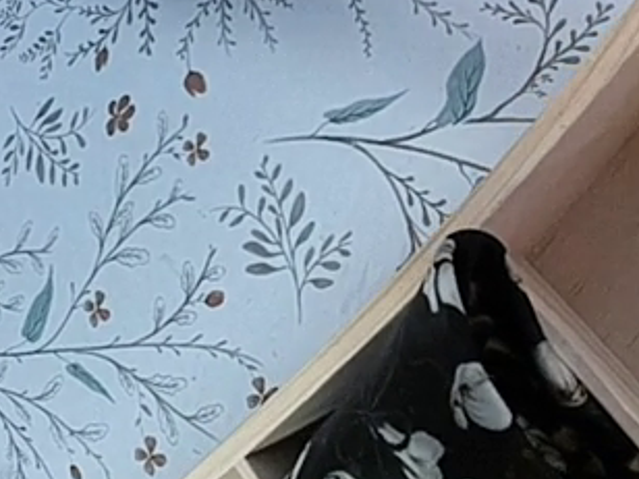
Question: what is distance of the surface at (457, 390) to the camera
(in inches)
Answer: 4.4

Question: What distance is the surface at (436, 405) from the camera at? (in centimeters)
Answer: 11.5

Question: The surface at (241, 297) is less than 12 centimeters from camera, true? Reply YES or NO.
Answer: NO

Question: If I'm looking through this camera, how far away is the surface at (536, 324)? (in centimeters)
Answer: 13.4

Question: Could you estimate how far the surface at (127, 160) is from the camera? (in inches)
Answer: 10.7

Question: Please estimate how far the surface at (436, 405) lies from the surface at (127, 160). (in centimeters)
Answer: 19.3

